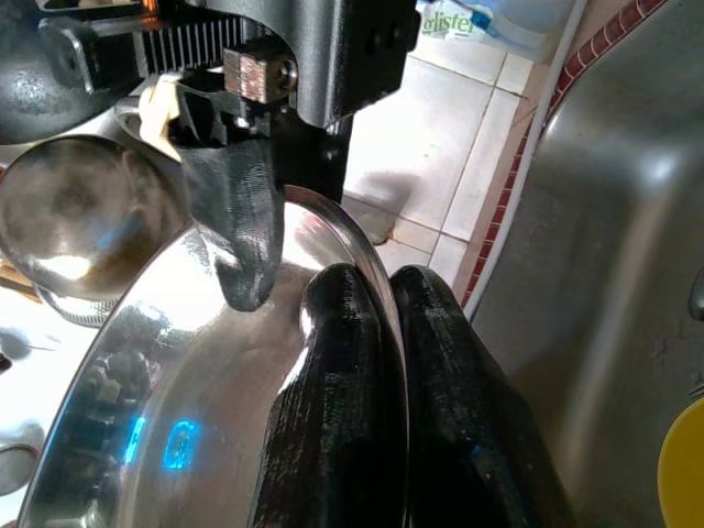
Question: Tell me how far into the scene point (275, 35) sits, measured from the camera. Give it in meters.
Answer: 0.093 m.

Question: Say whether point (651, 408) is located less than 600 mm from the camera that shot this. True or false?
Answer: True.

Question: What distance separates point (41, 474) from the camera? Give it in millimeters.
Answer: 177 mm.

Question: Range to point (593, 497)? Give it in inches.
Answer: 14.9 in.

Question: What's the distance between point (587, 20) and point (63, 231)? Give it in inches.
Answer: 21.3 in.

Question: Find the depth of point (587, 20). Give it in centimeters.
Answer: 40.8 cm.

